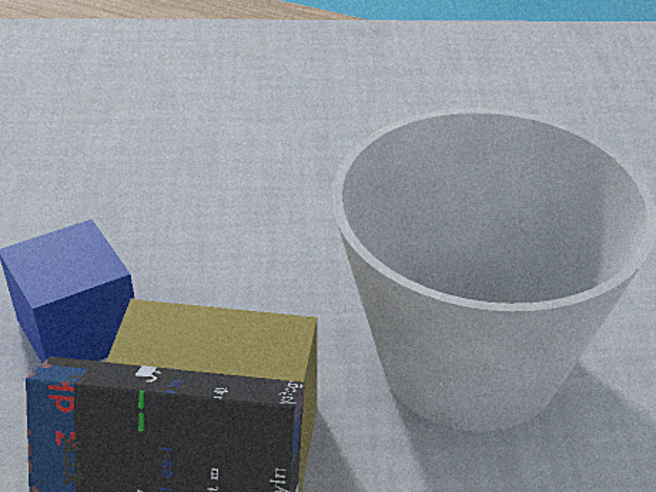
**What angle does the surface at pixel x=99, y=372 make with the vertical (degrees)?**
64°.

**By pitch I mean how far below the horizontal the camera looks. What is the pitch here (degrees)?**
40°.

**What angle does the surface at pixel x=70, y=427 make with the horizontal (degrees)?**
64°.

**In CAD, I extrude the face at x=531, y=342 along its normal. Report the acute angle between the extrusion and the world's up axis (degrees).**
76°.

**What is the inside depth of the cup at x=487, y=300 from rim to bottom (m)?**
0.064 m.

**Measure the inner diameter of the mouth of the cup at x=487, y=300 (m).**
0.088 m.

